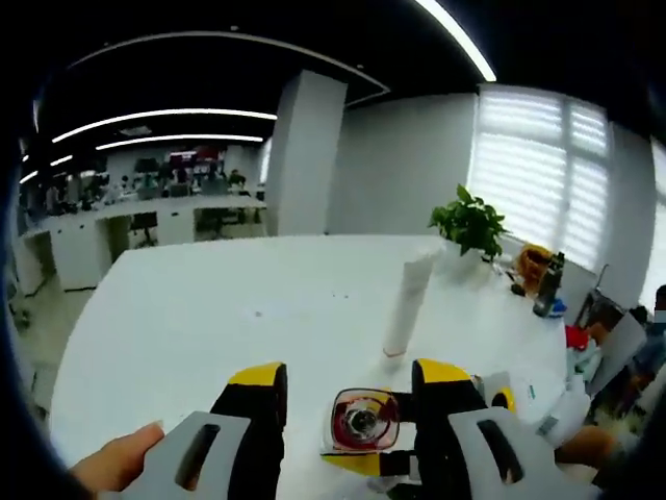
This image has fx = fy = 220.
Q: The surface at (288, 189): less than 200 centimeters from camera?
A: No
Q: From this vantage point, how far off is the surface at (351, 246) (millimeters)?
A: 1054 millimeters
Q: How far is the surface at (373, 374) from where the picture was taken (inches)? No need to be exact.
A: 13 inches
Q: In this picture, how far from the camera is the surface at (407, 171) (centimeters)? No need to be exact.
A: 266 centimeters
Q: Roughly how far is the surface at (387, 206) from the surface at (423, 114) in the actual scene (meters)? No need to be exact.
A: 1.44 meters
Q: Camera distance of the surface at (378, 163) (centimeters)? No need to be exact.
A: 305 centimeters
